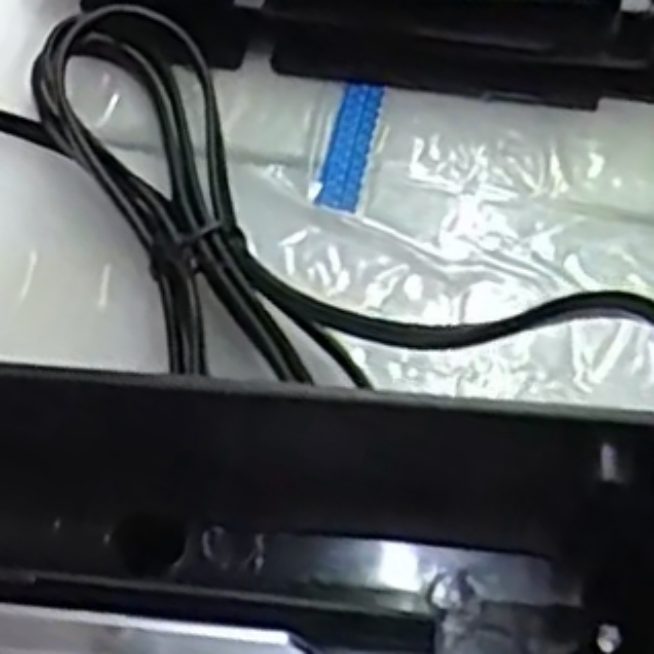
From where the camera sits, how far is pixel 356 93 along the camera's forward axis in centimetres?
37.0

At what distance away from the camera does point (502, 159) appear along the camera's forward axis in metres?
0.352

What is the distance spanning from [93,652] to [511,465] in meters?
0.064

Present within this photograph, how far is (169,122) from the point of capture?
0.354m

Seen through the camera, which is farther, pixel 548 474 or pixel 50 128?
pixel 50 128

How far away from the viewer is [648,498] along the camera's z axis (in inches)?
6.22

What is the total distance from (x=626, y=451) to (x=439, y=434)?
24 millimetres

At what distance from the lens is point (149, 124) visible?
36.7cm

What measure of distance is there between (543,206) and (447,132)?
0.038m

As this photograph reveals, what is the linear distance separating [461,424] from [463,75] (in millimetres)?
221

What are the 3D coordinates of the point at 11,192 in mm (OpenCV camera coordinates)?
(-95, -40, 366)

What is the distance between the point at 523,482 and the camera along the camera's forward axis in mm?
161

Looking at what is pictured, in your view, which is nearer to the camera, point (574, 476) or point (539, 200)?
point (574, 476)

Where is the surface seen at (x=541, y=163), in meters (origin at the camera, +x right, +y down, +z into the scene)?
(0.060, -0.046, 0.350)

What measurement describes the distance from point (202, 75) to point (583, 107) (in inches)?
4.38

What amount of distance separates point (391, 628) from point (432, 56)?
0.726ft

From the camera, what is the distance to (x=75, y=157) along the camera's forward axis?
35.3 cm

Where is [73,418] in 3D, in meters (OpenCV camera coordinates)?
(-0.036, 0.013, 0.174)

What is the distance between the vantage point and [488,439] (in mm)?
161

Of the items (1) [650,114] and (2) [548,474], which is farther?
(1) [650,114]

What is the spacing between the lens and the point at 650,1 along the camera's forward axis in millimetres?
341
